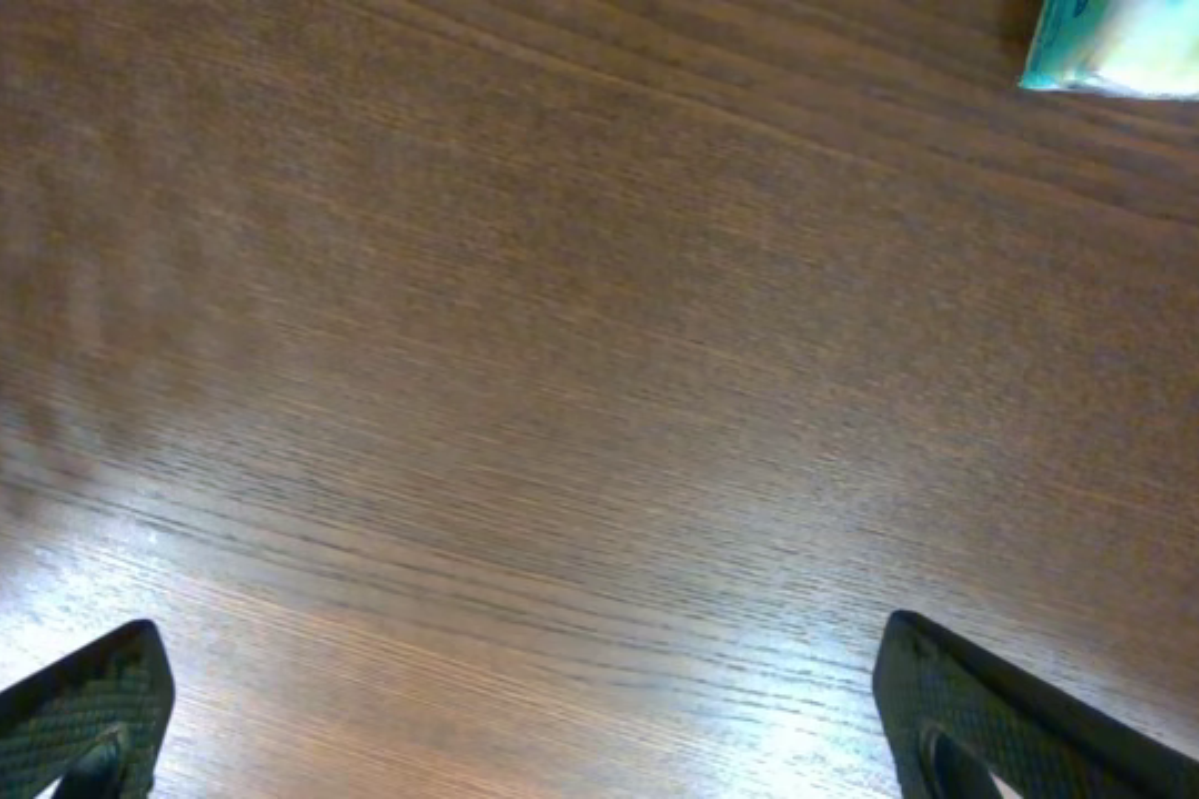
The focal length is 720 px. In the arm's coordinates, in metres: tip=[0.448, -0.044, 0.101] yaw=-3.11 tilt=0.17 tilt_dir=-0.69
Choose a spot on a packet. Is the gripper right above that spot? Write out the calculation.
Packet: pixel (1135, 47)
Spot straight below the gripper: (576, 393)
Offset right in the image ≈ 0.097 m
Offset up in the image ≈ 0.081 m
Image right, in the arm's axes = (cos(yaw), sin(yaw)) = (cos(-3.11), sin(-3.11)) = (-1.000, -0.032)
Image up, in the arm's axes = (-sin(yaw), cos(yaw)) = (0.032, -1.000)
Move = offset right · image right + offset up · image up = 0.097 · (-1.000, -0.032) + 0.081 · (0.032, -1.000) = (-0.094, -0.084) m
Target = tip + move = (0.448, -0.044) + (-0.094, -0.084) = (0.354, -0.128) m
Length of the move = √((-0.094)² + (-0.084)²) = 0.126 m
Lined up (within 0.02 m)? 0.126 ≥ 0.02, so no
